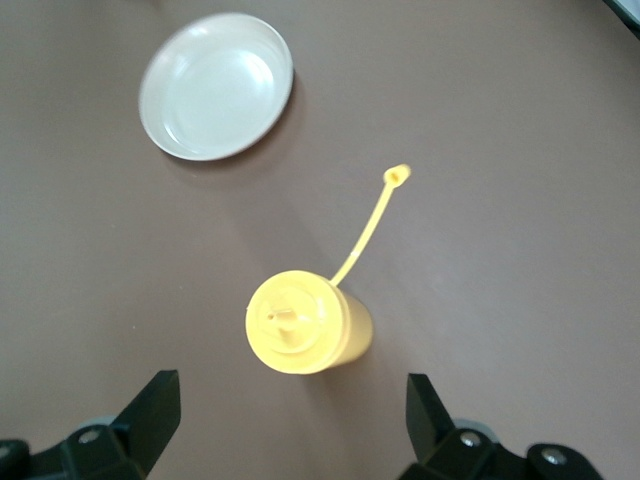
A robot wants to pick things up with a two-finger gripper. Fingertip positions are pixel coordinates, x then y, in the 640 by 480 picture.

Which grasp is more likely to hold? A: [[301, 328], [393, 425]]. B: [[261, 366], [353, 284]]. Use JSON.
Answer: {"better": "B", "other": "finger_hits_object"}

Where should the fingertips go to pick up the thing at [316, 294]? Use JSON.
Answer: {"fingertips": [[297, 387], [311, 258]]}

